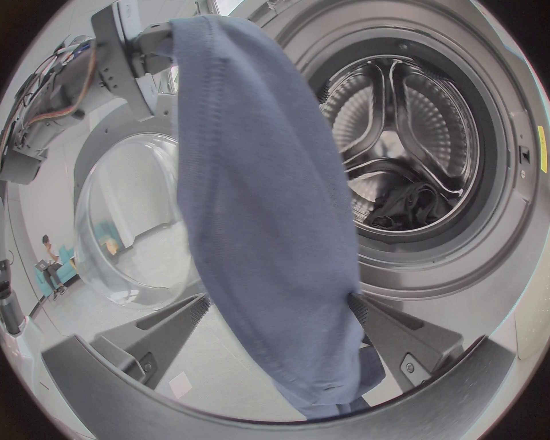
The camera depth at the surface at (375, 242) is 23 cm.
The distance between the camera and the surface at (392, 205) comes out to 26 cm.
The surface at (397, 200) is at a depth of 25 cm.
